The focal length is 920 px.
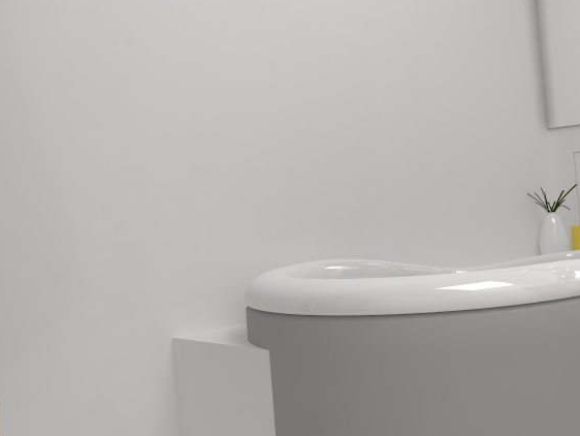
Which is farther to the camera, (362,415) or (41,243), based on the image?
(41,243)

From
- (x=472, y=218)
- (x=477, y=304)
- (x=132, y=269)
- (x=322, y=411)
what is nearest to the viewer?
(x=477, y=304)

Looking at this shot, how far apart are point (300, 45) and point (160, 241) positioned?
0.81 meters

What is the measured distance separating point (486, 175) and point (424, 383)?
5.36ft

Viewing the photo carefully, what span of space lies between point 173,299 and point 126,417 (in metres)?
0.34

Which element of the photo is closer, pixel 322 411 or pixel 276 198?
pixel 322 411

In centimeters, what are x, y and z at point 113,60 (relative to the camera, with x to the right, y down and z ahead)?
(-49, -43, 250)

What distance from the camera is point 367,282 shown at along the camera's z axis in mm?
2062

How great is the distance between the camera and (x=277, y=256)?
2829mm

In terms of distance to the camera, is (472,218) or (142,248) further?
(472,218)

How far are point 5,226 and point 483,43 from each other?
78.7 inches

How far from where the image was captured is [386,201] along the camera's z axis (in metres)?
3.13

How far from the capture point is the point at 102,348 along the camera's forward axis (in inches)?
96.7

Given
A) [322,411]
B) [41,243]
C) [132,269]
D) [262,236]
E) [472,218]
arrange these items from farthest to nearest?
[472,218] > [262,236] > [132,269] > [41,243] > [322,411]

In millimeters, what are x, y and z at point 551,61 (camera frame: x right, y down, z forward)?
(1059, -633, 3671)

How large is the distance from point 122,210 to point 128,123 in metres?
0.24

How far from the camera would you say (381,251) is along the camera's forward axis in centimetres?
311

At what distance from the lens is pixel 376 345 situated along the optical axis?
79.3 inches

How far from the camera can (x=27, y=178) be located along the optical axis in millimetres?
2340

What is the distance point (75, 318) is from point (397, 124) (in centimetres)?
135

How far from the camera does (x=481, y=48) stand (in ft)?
11.4

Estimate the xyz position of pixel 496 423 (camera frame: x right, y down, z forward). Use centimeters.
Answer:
(44, 44, 198)

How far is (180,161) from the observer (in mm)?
2622
